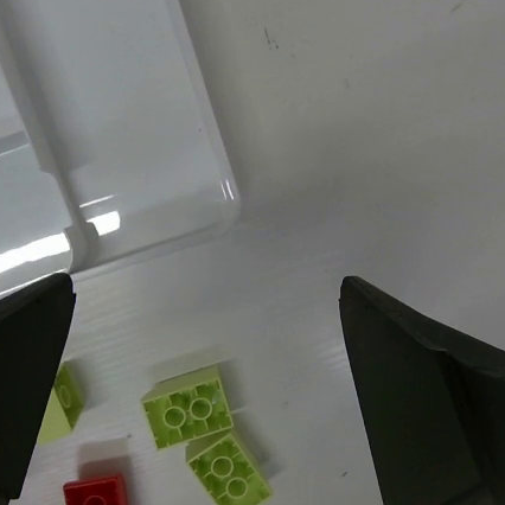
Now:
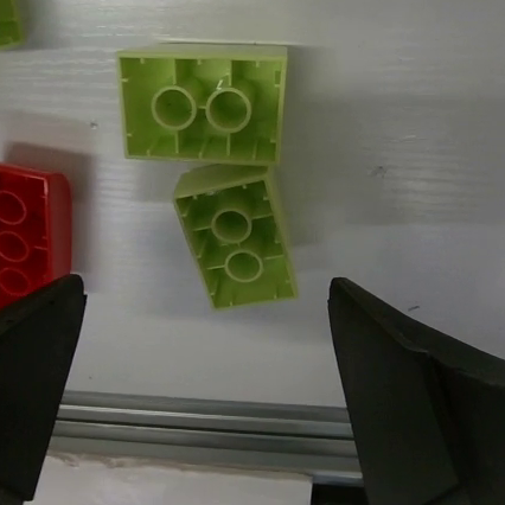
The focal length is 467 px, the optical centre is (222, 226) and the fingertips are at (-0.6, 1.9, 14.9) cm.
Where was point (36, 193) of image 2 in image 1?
[111, 490]
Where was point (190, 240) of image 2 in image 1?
[203, 484]
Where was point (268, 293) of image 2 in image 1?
[256, 499]
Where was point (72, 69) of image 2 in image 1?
[112, 410]
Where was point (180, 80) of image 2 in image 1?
[173, 402]
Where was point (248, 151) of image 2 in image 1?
[217, 424]
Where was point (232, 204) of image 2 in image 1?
[218, 454]
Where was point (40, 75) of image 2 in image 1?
[95, 419]
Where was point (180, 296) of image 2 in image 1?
out of view
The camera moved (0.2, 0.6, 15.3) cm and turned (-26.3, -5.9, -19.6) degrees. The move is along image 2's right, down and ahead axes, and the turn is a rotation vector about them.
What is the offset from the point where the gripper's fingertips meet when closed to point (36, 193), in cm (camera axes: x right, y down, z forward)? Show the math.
In image 1: (111, 490)
Lens distortion: small
Corrected for the turn = (111, 490) rotated by (26.3, 5.9, 19.6) degrees = (133, 216)
Disparity in x = 133 - 36 = 97 px
Pixels from centre = 133 - 222 = -89 px
Depth = (focal length * move right - pixels from centre * move ahead) / disparity = (467 * 0.2 - (-89) * 15.3) / 97 = (93.4 - (-1361.7)) / 97 = 1455.1 / 97 = 15.0 cm
Right of the camera = (x - centre x) * depth / focal length = (36 - 222) * 15.0 / 467 = -6.0 cm
Down from the camera = (y - centre y) * depth / focal length = (193 - 226) * 15.0 / 467 = -1.1 cm
From the fingertips = (right, down, depth) - fingertips = (-6.0, -1.1, 15.0) - (-0.6, 1.9, 14.9) = (-5.4, -3.0, 0.1) cm
Between the fingers? no
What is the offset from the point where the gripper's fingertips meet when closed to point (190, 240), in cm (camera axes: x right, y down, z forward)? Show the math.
In image 1: (203, 484)
Lens distortion: small, but the parallax is too slight for a reliable depth
Depth ≈ 15.3 cm
Right of the camera = (x - centre x) * depth / focal length = (190 - 222) * 15.3 / 467 = -1.0 cm
Down from the camera = (y - centre y) * depth / focal length = (240 - 226) * 15.3 / 467 = 0.5 cm
From the fingertips = (right, down, depth) - fingertips = (-1.0, 0.5, 15.3) - (-0.6, 1.9, 14.9) = (-0.4, -1.4, 0.4) cm
Between the fingers? maybe
